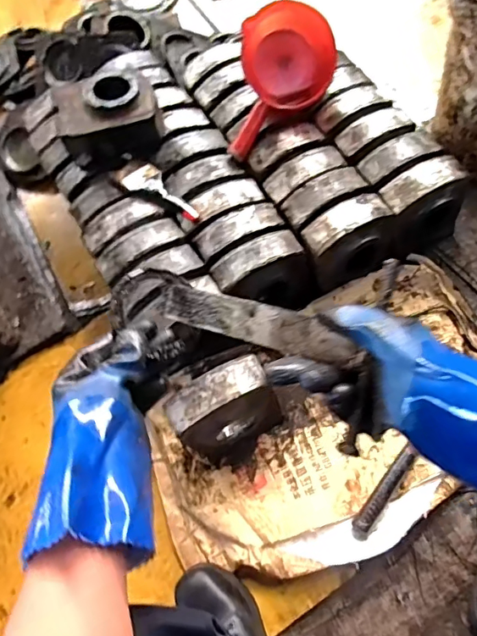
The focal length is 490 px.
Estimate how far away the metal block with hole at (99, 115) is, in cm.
90.6
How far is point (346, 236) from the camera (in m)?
0.838
